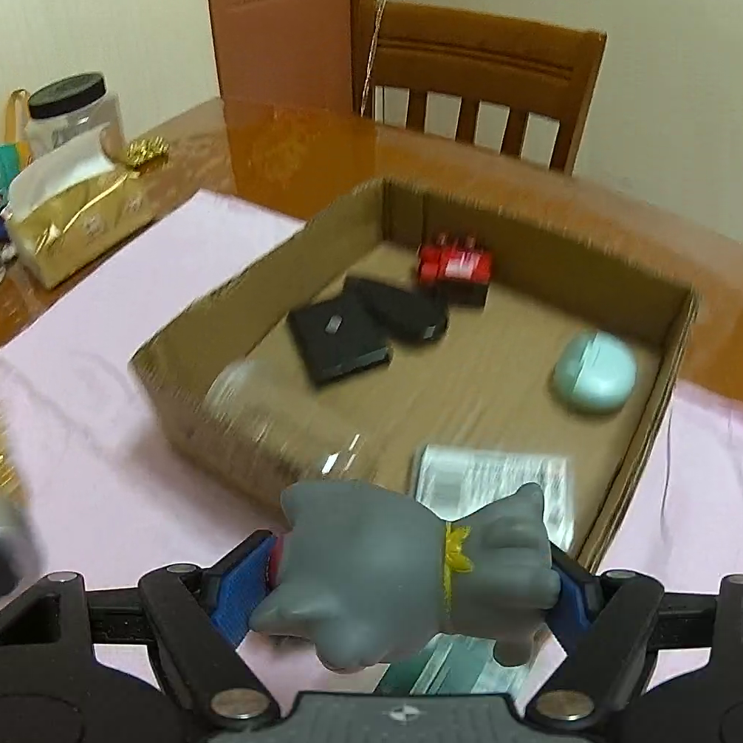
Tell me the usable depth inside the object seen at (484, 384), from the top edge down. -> Approximately 6 cm.
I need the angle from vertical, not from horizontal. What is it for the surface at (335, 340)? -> Approximately 86°.
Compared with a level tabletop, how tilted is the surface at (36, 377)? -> Approximately 0°.
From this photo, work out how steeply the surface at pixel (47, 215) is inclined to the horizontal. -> Approximately 26°.
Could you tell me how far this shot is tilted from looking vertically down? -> Approximately 42°.
